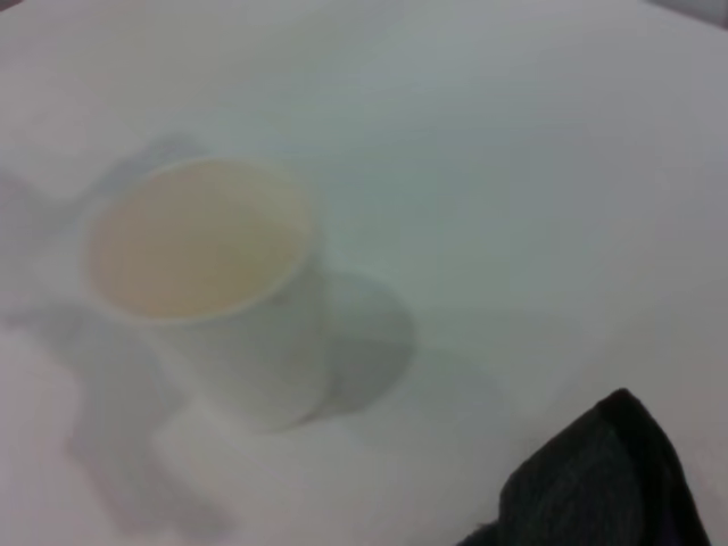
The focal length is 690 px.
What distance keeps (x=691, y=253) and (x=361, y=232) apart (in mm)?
144

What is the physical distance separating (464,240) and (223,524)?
15.8 cm

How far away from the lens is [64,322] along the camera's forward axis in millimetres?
316

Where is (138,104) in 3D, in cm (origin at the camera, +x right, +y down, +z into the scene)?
(-14.3, -10.5, 42.5)

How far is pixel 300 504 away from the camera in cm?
24.5

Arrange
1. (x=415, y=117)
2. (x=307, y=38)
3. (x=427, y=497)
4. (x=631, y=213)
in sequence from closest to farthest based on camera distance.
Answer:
(x=427, y=497) < (x=631, y=213) < (x=415, y=117) < (x=307, y=38)

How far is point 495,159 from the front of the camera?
348mm

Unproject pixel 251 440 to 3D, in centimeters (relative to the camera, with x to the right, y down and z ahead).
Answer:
(-4.6, 6.3, 26.3)

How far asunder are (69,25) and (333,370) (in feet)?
1.252

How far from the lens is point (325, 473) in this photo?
0.251 meters

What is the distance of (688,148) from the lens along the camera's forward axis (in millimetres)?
334

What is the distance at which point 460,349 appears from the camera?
277 mm

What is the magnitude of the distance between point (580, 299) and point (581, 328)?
0.015 metres

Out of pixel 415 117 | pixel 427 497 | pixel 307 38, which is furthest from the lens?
pixel 307 38

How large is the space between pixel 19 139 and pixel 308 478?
296 mm

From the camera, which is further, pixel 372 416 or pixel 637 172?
pixel 637 172

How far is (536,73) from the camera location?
1.281ft

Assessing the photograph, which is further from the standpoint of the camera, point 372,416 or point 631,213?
point 631,213

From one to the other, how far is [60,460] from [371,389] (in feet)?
0.405

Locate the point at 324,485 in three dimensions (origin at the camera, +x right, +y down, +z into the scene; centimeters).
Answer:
(-1.7, 7.6, 24.8)

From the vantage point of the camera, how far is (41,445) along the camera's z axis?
0.904 ft

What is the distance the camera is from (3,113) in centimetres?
44.1

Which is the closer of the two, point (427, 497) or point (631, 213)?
point (427, 497)
